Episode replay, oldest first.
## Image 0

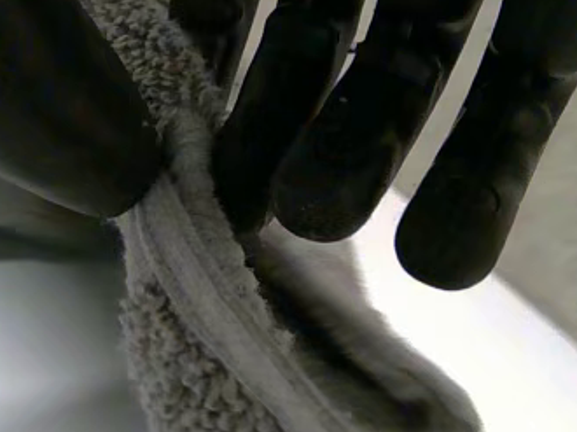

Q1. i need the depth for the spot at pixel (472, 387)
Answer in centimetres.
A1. 38.3 centimeters

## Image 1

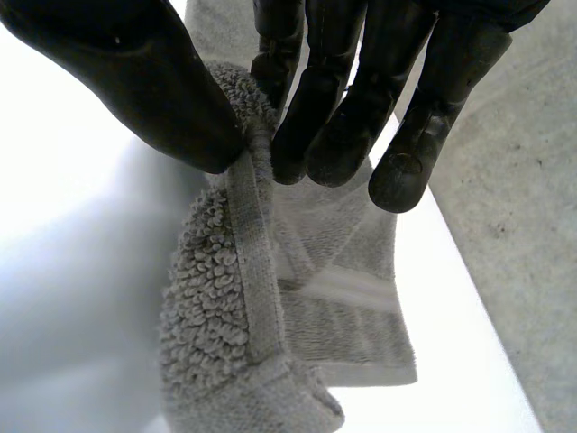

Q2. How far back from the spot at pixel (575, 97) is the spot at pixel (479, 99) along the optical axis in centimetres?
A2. 8.7 centimeters

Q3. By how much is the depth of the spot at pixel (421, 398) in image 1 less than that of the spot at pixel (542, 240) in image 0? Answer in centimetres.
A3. 18.6 centimeters

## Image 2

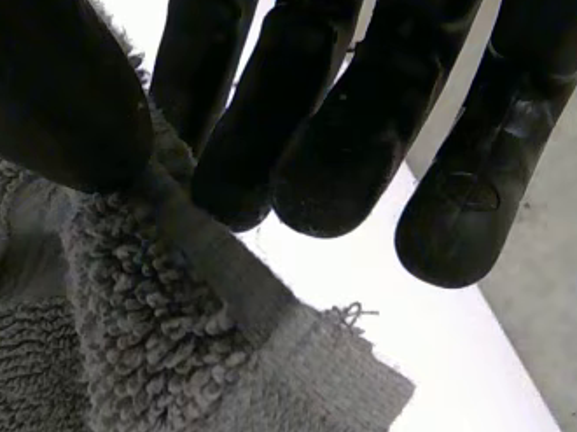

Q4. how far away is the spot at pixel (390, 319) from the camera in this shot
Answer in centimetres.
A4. 53.6 centimeters

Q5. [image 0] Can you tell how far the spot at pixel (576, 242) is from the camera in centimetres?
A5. 52.6 centimeters

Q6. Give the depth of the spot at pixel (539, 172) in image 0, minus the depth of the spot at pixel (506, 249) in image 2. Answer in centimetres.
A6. -12.6 centimeters

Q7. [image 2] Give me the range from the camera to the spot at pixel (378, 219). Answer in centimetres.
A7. 61.1 centimeters

